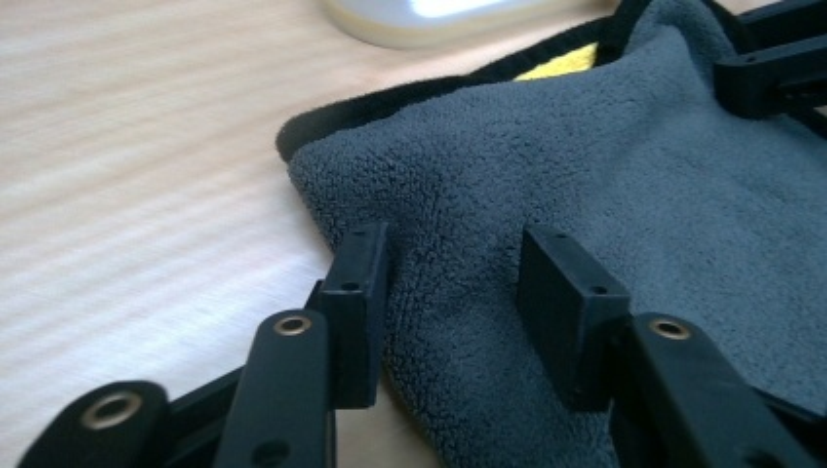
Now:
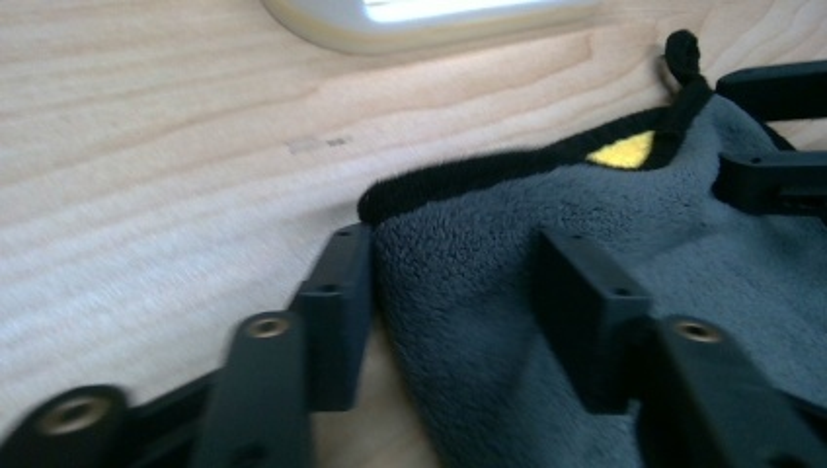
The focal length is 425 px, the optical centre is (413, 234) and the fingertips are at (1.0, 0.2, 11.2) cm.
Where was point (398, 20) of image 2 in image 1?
[445, 14]
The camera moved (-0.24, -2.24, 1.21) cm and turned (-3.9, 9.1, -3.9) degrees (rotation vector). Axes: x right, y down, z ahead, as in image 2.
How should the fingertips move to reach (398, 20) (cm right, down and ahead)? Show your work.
In image 1: (445, 14)
Lens distortion: small
Without the rotation = (445, 14) rotated by (3.9, -9.1, 3.9) degrees = (394, -23)
Shift in y = -23 - 20 = -43 px
Pixels from centre = -23 - 234 = -257 px
Depth = (focal length * move down - pixels from centre * move ahead) / shift = (425 * (-2.24) - (-257) * 1.21) / (-43) = (-952 - (-310.97)) / (-43) = -641.03 / (-43) = 14.9 cm
Right of the camera = (x - centre x) * depth / focal length = (398 - 413) * 14.9 / 425 = -0.5 cm
Down from the camera = (y - centre y) * depth / focal length = (20 - 234) * 14.9 / 425 = -7.5 cm
Offset = (right, down, depth) - fingertips = (-0.5, -7.5, 14.9) - (1.0, 0.2, 11.2) = (-1.5, -7.7, 3.7) cm
Between the fingers? no
